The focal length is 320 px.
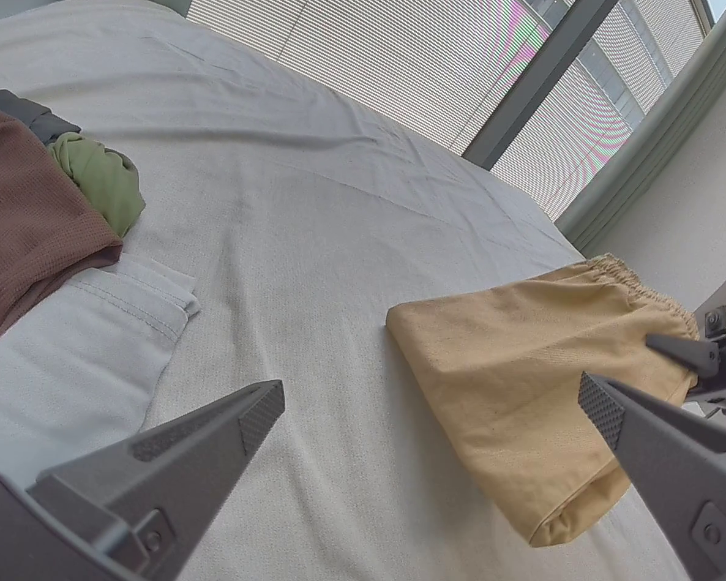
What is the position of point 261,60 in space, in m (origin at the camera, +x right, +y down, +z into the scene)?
(-0.335, -0.656, 0.785)

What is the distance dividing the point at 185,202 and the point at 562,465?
0.405 meters

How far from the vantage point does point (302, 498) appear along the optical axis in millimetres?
212

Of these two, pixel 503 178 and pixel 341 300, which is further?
pixel 503 178

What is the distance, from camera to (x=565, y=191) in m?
1.512

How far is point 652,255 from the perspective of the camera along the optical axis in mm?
1417

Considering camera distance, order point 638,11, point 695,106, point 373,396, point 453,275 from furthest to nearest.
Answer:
point 695,106, point 638,11, point 453,275, point 373,396

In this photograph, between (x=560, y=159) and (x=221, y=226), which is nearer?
(x=221, y=226)

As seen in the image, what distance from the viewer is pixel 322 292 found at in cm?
34.8

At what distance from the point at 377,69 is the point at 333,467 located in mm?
1252

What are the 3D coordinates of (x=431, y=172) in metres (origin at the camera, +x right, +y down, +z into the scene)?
(0.186, -0.328, 0.829)

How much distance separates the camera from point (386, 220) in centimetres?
51.7

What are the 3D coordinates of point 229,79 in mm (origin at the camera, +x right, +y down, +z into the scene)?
(-309, -431, 576)

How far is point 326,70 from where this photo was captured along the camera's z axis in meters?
1.008

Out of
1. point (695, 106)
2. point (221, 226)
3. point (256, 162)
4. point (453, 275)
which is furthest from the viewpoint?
point (695, 106)

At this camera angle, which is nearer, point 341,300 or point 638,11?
point 341,300

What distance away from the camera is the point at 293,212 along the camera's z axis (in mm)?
411

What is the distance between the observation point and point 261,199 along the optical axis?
39.3 cm

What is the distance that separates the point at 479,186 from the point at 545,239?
1.008ft

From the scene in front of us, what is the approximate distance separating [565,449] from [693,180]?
219.1cm

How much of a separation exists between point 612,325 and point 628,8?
5.550ft

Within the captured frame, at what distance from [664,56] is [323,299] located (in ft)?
6.849

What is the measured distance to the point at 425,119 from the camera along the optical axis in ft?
3.974
